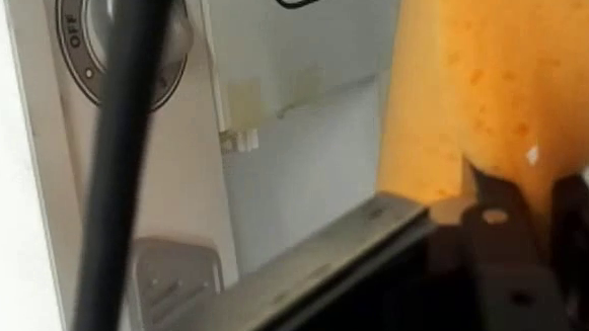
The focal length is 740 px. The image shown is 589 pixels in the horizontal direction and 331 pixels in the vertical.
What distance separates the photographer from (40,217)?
0.647 ft

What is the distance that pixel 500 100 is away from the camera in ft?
0.459

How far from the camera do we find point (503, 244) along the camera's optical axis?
11.6cm

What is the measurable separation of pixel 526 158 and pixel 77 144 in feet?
0.388

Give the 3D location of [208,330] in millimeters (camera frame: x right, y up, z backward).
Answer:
(-11, -21, -101)

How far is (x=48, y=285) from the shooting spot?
20.2 centimetres

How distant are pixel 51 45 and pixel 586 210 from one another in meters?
0.136

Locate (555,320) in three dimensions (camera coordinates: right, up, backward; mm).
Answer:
(33, -19, -91)

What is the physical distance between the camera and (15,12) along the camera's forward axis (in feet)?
0.612

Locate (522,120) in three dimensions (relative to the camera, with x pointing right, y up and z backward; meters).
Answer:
(0.044, 0.008, -0.139)

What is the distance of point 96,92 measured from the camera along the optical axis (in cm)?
20.5

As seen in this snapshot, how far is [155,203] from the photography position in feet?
0.745

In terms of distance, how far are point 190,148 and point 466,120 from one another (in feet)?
0.383

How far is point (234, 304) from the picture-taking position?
0.349 feet

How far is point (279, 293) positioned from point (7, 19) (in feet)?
0.379

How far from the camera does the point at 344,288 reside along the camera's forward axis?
0.109 metres

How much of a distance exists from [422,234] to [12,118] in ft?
0.380
